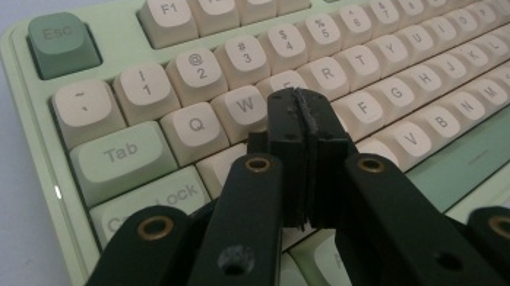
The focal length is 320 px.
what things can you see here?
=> a green and cream keyboard and a black gripper with brass-coloured fittings.
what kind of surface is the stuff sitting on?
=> it looks like a plain, pale grayish surface, though only a bit of it shows at the left.
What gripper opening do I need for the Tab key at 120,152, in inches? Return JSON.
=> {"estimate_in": 0.7}
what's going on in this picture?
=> a black gripper with its jaws together is held over a computer keyboard with cream and green keys.
